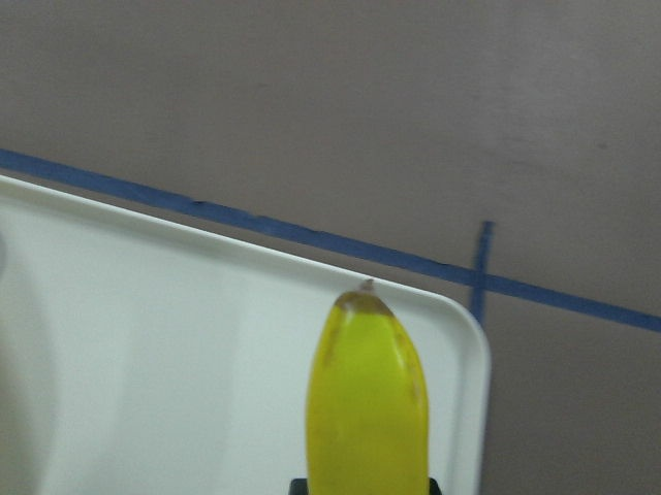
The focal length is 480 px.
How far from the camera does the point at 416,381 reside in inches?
5.30

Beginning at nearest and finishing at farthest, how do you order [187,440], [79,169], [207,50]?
[187,440] → [79,169] → [207,50]

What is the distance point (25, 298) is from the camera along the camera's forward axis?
237mm

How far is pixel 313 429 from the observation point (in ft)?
0.45

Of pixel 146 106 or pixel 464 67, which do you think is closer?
pixel 146 106

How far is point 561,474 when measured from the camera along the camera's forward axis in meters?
0.25

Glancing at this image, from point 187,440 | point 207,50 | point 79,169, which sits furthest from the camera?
point 207,50

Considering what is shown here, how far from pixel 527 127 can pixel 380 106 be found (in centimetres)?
8.9

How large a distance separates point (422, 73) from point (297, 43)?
0.249 feet

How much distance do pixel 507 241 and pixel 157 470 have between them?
8.52 inches

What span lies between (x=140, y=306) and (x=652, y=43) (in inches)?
13.74

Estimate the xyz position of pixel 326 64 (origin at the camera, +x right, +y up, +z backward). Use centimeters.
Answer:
(-0.2, 10.9, -28.1)

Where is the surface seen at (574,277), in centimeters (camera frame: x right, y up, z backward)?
(13.7, -1.6, -27.0)

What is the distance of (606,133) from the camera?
0.29m

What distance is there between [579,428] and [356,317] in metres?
0.19

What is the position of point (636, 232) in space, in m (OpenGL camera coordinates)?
(0.179, 0.010, -0.280)

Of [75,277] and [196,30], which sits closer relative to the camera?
[75,277]

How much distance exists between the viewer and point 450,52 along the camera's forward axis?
0.29 meters

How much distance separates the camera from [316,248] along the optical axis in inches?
10.12

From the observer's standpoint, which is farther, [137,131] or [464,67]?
[464,67]

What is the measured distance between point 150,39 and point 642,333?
32.4 centimetres

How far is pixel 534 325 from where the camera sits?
0.855ft

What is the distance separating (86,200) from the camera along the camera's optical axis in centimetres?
25.0
